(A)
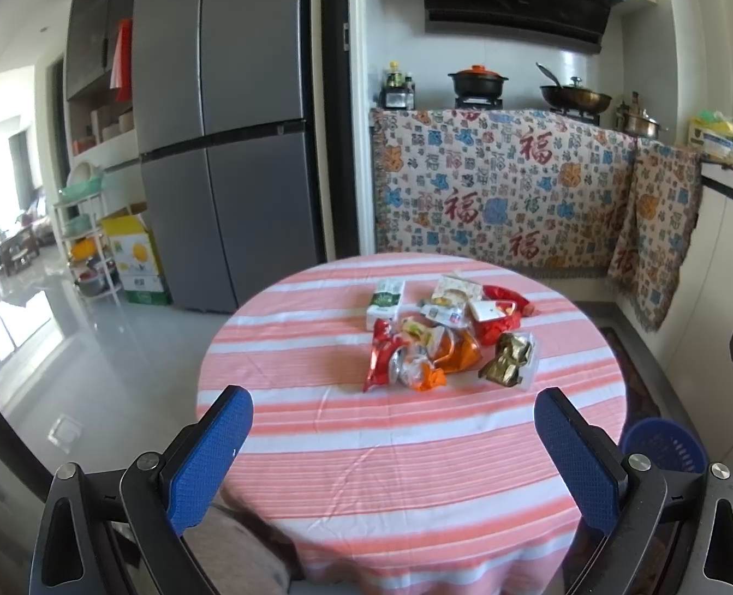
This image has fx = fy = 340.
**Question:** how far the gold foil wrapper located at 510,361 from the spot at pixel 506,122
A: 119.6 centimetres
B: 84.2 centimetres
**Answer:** B

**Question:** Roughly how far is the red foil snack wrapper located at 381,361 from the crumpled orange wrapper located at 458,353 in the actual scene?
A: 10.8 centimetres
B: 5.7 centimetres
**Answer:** A

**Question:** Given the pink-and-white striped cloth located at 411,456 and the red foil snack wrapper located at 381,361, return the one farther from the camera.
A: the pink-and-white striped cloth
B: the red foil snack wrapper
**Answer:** B

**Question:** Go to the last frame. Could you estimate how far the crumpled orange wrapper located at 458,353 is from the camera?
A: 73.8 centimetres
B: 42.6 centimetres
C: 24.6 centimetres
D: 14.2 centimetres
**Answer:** B

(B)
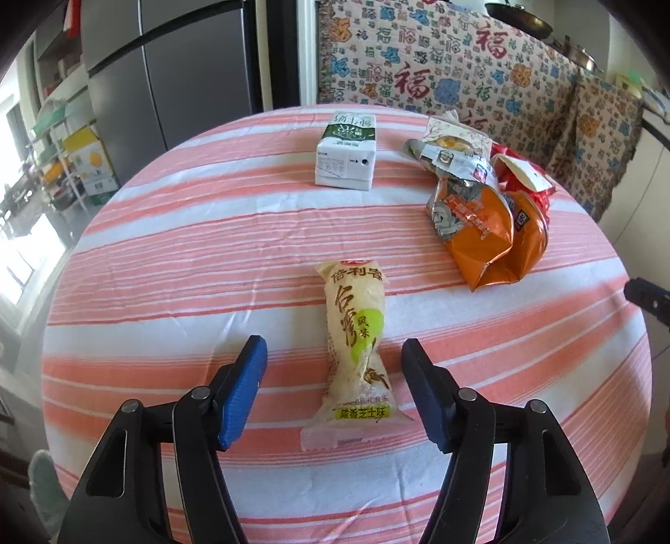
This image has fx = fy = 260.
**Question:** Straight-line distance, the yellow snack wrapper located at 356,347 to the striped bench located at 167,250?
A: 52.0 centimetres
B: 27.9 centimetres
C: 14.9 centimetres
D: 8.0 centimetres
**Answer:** C

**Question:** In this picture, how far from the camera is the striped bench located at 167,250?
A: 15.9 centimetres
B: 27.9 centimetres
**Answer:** A

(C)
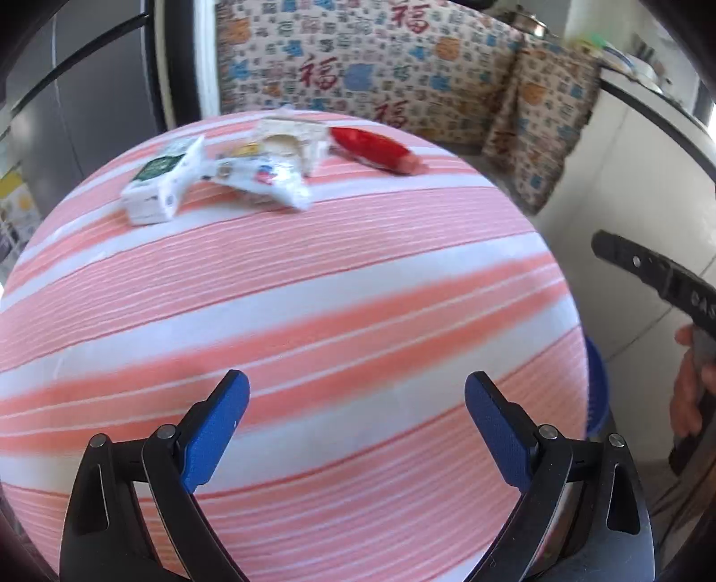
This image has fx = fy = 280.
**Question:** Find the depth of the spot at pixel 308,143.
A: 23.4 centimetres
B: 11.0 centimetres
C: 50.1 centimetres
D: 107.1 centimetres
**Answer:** A

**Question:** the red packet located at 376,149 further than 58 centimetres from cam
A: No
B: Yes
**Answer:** A

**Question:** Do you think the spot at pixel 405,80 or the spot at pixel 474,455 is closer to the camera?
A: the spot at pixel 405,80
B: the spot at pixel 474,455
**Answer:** B

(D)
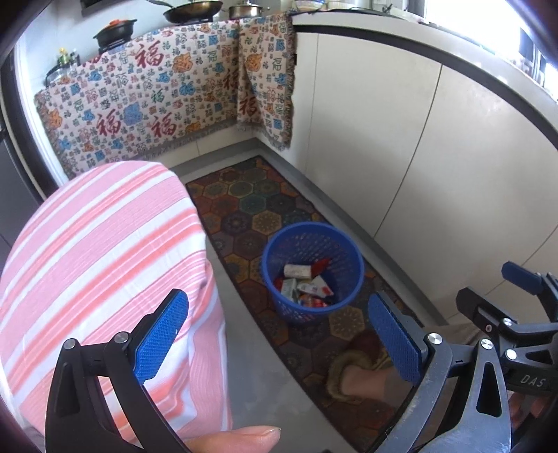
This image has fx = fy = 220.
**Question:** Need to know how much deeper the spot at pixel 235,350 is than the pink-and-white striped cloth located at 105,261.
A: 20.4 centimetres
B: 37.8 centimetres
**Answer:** B

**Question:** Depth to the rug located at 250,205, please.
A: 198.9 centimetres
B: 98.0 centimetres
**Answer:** B

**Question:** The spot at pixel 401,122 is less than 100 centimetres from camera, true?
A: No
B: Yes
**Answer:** B

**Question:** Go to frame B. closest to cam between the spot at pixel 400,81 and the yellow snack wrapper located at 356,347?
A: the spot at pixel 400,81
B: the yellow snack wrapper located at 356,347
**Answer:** B

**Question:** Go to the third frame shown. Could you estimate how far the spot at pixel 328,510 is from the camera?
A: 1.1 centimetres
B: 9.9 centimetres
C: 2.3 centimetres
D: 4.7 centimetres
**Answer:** B

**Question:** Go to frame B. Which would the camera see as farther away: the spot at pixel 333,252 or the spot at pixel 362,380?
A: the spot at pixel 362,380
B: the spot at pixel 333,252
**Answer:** B

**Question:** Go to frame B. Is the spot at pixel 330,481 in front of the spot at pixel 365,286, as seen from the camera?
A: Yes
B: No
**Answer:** A

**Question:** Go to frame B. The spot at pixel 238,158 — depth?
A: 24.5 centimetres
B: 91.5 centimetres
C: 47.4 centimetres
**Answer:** A

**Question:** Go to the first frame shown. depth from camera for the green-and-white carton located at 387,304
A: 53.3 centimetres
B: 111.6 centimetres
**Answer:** A

